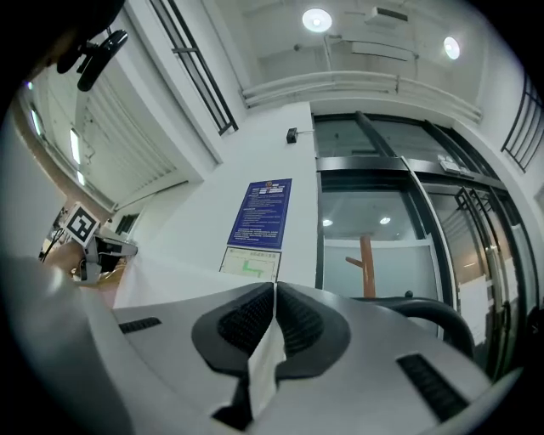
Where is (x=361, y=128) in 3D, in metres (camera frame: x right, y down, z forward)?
(1.530, -1.642, 1.749)

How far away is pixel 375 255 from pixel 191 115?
185.7 centimetres

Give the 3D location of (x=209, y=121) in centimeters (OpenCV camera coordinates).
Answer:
(-67.5, -101.0, 102.3)

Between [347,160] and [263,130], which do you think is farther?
[263,130]

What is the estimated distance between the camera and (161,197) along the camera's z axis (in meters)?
1.399

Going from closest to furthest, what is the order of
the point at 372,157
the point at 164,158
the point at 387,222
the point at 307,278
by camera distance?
the point at 307,278 < the point at 387,222 < the point at 372,157 < the point at 164,158

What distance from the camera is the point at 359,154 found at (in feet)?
4.694

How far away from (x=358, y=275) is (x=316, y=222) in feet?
1.607

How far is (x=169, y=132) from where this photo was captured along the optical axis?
747mm

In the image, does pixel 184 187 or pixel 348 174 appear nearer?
pixel 348 174

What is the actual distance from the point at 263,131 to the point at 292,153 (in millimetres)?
829

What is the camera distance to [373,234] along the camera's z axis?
0.829m

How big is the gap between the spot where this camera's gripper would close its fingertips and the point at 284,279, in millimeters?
419

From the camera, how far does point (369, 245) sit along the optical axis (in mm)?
343

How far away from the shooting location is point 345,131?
72.48 inches

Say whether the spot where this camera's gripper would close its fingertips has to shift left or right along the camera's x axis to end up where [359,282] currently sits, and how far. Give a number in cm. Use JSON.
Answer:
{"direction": "right", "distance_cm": 52.9}

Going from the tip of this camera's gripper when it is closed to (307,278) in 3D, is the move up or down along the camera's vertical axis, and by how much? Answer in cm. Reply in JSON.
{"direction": "down", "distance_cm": 17.1}

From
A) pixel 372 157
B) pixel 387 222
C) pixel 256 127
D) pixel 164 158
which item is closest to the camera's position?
pixel 387 222

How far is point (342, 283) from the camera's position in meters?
0.700

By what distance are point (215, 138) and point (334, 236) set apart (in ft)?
4.811

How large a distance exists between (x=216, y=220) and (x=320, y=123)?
2.765 m

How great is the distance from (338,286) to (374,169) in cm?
104.3

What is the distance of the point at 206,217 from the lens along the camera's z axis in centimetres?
83.3

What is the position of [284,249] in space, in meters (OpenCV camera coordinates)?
(0.036, 0.126, 0.549)

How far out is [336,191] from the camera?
114.6 centimetres

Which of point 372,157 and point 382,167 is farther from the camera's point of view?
point 372,157

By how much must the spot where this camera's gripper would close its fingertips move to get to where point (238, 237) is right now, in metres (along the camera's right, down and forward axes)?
(-0.189, 0.036, 0.544)
